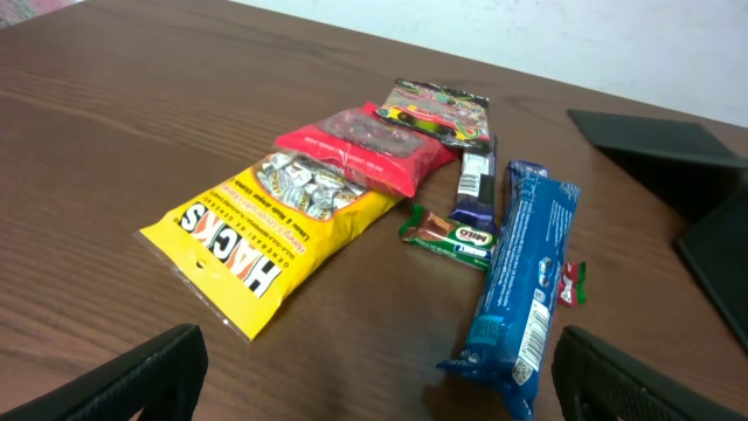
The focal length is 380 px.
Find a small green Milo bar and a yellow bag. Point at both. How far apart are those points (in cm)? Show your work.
Small green Milo bar: at (463, 243), depth ≈ 28.2 cm
Yellow bag: at (246, 240), depth ≈ 24.7 cm
Difference in the image plane ≈ 15.0 cm
Depth difference = 28.2 - 24.7 = 3.5 cm
Total distance = √(difference in the image plane² + depth difference²) = √(15.0² + 3.5²) = 15.4 cm
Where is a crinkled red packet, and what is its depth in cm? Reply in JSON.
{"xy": [573, 296], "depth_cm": 27.2}
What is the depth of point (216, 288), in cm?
23.4
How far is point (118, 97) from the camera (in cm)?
37.8
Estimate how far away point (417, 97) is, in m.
0.416
